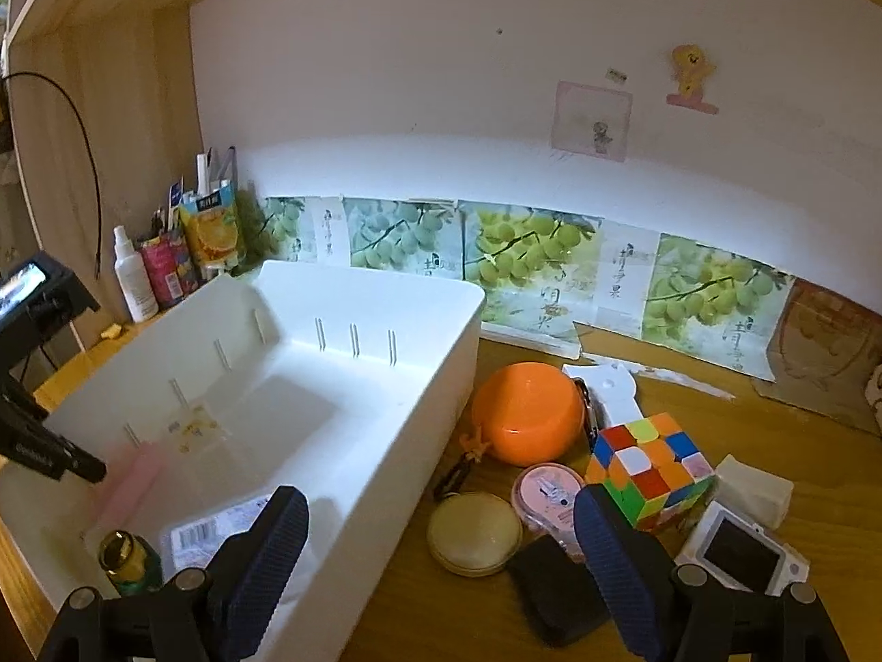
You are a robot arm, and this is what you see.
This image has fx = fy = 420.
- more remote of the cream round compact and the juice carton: The juice carton.
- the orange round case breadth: 7.6 cm.
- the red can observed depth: 48.1 cm.
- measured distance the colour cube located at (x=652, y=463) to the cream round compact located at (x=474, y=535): 11.0 cm.
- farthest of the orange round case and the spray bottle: The spray bottle.
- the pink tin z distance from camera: 24.8 cm.
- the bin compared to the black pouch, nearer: The black pouch.
